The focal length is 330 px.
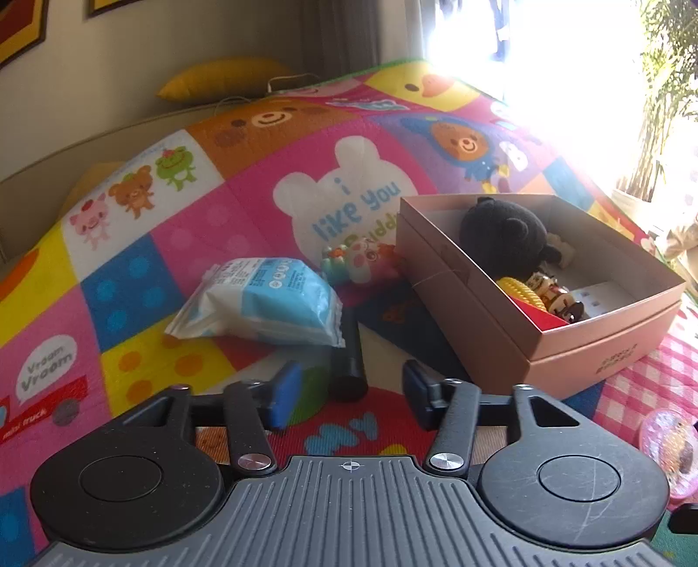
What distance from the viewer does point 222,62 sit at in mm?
715

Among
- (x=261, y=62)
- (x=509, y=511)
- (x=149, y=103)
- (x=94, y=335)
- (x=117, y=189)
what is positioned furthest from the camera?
(x=149, y=103)

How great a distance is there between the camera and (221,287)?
20.5cm

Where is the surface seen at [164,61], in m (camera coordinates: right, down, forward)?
(-0.638, -0.777, 0.783)

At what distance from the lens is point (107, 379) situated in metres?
0.190

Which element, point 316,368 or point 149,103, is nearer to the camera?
point 316,368

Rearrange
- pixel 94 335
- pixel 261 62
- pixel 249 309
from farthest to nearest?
pixel 261 62, pixel 94 335, pixel 249 309

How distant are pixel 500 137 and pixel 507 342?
38.1 centimetres

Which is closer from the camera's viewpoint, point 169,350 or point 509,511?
point 509,511

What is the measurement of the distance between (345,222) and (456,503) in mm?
298

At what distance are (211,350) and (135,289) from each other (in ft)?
0.382

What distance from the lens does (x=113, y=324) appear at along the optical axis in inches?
9.36

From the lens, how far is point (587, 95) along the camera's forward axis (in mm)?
1322

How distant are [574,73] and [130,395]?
7.951 ft

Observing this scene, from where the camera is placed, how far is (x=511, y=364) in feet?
0.476

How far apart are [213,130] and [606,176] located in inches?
74.90

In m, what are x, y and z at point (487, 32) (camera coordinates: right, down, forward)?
(1.116, -2.081, 1.881)

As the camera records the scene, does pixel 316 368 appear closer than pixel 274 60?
Yes

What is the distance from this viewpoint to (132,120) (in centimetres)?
83.0

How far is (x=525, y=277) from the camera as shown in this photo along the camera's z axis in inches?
10.05

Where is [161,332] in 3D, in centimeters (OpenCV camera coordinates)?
(-15.6, 3.7, 23.7)

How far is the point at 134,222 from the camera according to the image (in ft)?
0.919

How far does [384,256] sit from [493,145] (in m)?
0.269
